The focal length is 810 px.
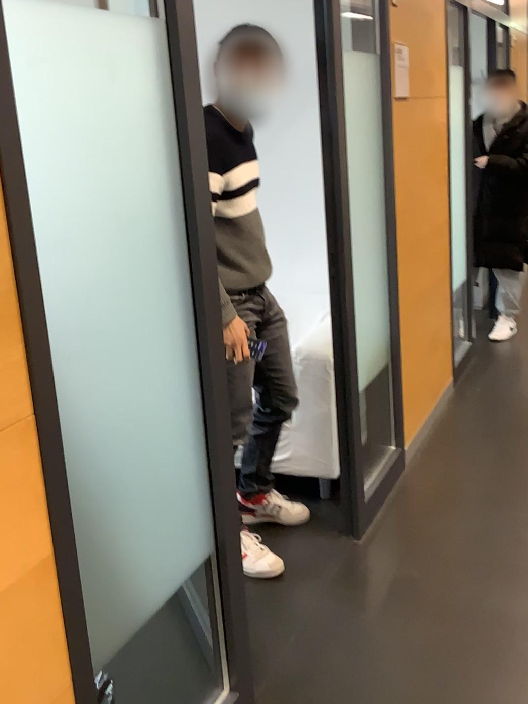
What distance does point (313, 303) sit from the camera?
3939 millimetres

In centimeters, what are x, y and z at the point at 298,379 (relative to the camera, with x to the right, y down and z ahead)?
(14, 11, 331)

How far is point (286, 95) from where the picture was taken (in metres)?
3.76

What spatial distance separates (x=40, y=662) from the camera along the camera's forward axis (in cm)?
142

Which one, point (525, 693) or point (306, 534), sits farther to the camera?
point (306, 534)

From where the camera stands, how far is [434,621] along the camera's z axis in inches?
97.5

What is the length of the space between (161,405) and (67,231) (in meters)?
0.49

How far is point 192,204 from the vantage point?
1782 mm

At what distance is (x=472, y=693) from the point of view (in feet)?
7.15

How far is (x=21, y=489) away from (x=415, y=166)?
2.81 metres

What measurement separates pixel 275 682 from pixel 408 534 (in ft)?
2.92

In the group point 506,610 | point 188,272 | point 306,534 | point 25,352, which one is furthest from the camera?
point 306,534

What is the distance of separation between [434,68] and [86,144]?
2896 millimetres

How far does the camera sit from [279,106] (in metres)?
3.76

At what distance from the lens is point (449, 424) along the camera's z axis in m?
3.96

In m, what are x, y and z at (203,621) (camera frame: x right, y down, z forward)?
(-0.18, 0.82, 2.54)

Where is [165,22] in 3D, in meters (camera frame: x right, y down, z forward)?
(-0.21, -0.69, 1.66)

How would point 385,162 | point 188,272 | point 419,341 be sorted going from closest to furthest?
1. point 188,272
2. point 385,162
3. point 419,341

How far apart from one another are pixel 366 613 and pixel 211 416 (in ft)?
3.14

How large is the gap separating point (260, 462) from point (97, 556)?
1532 mm

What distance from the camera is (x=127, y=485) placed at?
1.67 meters

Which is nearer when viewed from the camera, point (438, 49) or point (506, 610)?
point (506, 610)
